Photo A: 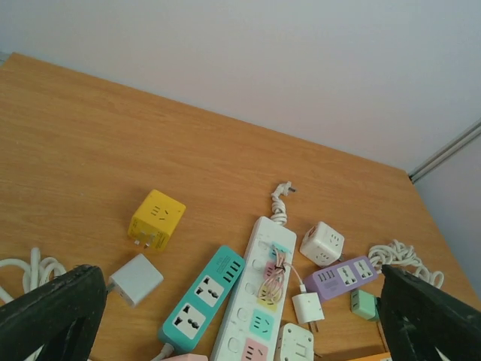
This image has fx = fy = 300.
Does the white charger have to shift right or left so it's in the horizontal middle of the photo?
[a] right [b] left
b
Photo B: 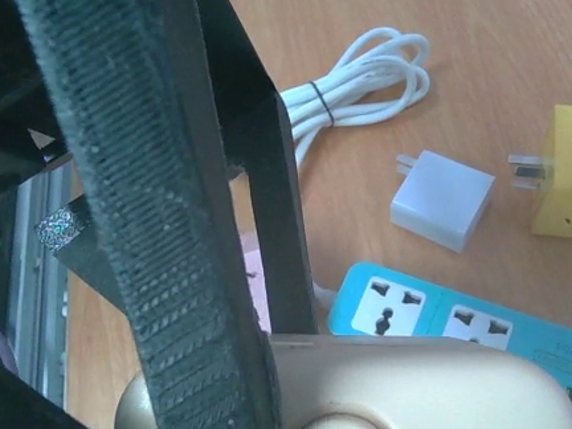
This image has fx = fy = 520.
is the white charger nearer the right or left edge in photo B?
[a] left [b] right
b
